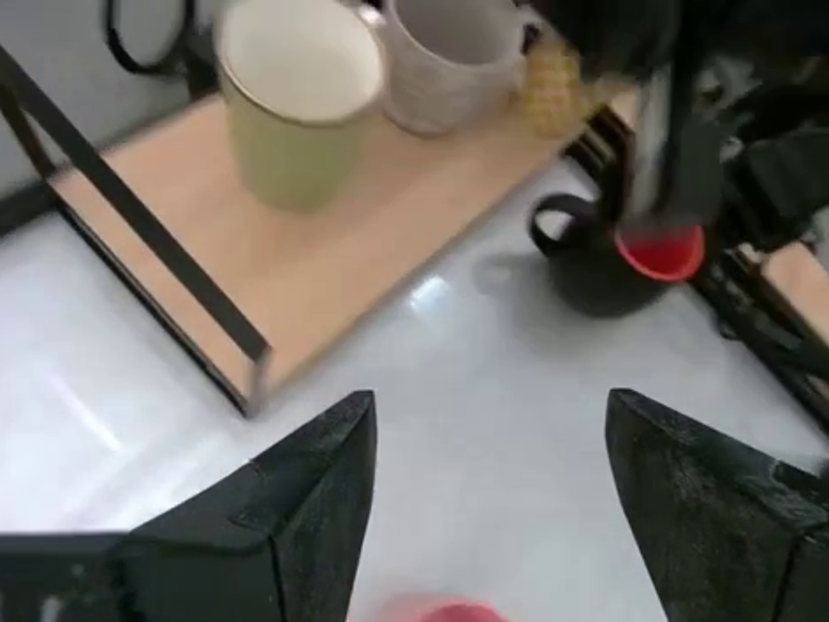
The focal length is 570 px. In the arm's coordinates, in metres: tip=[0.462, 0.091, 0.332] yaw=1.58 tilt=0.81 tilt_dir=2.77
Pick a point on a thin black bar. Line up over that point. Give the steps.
Thin black bar: at (22, 99)
Where the gripper would land: (287, 519)
Gap right in the image ~ -0.152 m
Gap up in the image ~ 0.159 m
Image right, in the arm's axes = (cos(yaw), sin(yaw)) = (cos(1.58), sin(1.58)) = (-0.009, 1.000)
Image up, in the arm's axes = (-sin(yaw), cos(yaw)) = (-1.000, -0.009)
Move = gap right * image right + gap up * image up = -0.152 * (-0.009, 1.000) + 0.159 * (-1.000, -0.009) = (-0.158, -0.153) m
New position = tip + move = (0.462, 0.091) + (-0.158, -0.153) = (0.304, -0.062) m
Distance to move = sqrt((-0.158)**2 + (-0.153)**2) = 0.220 m
Lined up already (within 0.02 m)? 0.220 >= 0.02, so no
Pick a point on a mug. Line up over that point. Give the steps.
Mug: at (300, 50)
Where the gripper would land: (287, 519)
Gap right in the image ~ -0.039 m, ignoring height (the point only appears right of the landing spot because of the viewpoint)
Gap up in the image ~ 0.242 m
Image right, in the arm's axes = (cos(yaw), sin(yaw)) = (cos(1.58), sin(1.58)) = (-0.009, 1.000)
Image up, in the arm's axes = (-sin(yaw), cos(yaw)) = (-1.000, -0.009)
Move = gap right * image right + gap up * image up = -0.039 * (-0.009, 1.000) + 0.242 * (-1.000, -0.009) = (-0.242, -0.041) m
New position = tip + move = (0.462, 0.091) + (-0.242, -0.041) = (0.220, 0.050) m
Distance to move = sqrt((-0.242)**2 + (-0.041)**2) = 0.245 m
Lined up already (within 0.02 m)? 0.245 >= 0.02, so no
